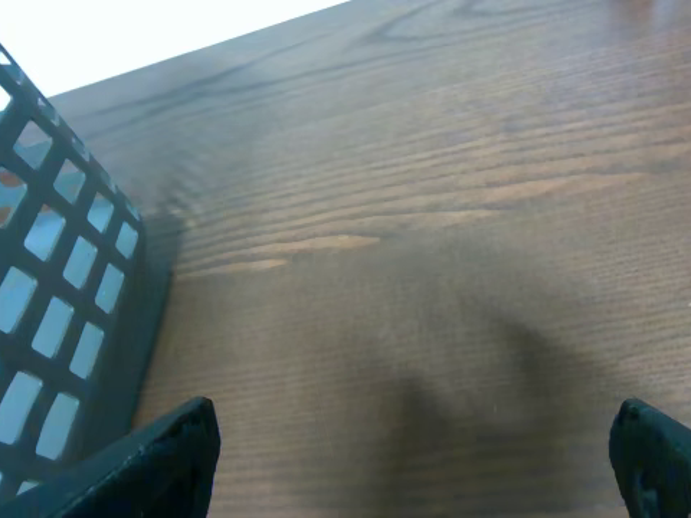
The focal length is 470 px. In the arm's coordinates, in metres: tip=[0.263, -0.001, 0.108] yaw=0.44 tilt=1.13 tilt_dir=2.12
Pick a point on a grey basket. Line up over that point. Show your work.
Grey basket: pixel (56, 282)
Where the gripper would land: below the picture
Gap right in the picture ~ -0.169 m
Gap up in the picture ~ 0.087 m
Picture right, in the arm's axes = (cos(yaw), sin(yaw)) = (cos(0.44), sin(0.44)) = (0.905, 0.426)
Picture up, in the arm's axes = (-sin(yaw), cos(yaw)) = (-0.426, 0.905)
Move = gap right * picture right + gap up * picture up = -0.169 * (0.905, 0.426) + 0.087 * (-0.426, 0.905) = (-0.190, 0.007) m
New position = tip + move = (0.263, -0.001) + (-0.190, 0.007) = (0.073, 0.006) m
Distance to move = sqrt((-0.190)**2 + 0.007**2) = 0.190 m
Lined up before moving (within 0.02 m)? 0.190 >= 0.02, so no
